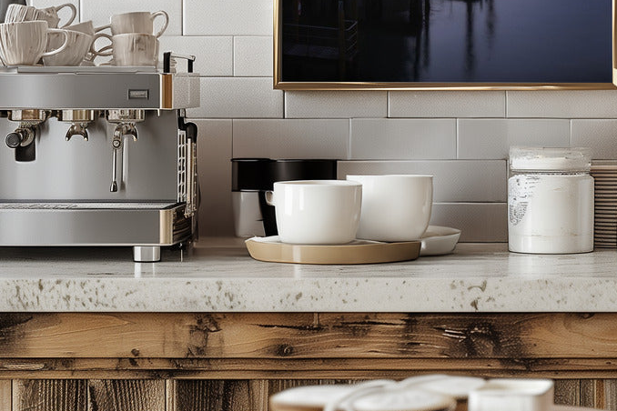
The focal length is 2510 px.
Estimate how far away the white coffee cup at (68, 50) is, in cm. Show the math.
Opposite edges: (40, 61), (92, 35)
Physical span ≈ 7.9 cm
Span in the image = √((92 - 40)² + (61 - 35)²) = 58 px
Distance = focal length × physical span / span in the image = 2510 × 7.9 / 58 = 341.9 cm
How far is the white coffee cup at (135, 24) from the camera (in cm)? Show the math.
Opposite edges: (110, 24), (168, 24)
Physical span ≈ 8.1 cm
Span in the image = 168 - 110 = 58 px
Distance = focal length × physical span / span in the image = 2510 × 8.1 / 58 = 350.5 cm
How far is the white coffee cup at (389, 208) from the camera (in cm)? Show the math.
Opposite edges: (346, 179), (432, 179)
Physical span ≈ 11.8 cm
Span in the image = 432 - 346 = 86 px
Distance = focal length × physical span / span in the image = 2510 × 11.8 / 86 = 344.4 cm
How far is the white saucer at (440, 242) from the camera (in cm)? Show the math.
Opposite edges: (421, 238), (459, 238)
Physical span ≈ 5.2 cm
Span in the image = 459 - 421 = 38 px
Distance = focal length × physical span / span in the image = 2510 × 5.2 / 38 = 343.5 cm
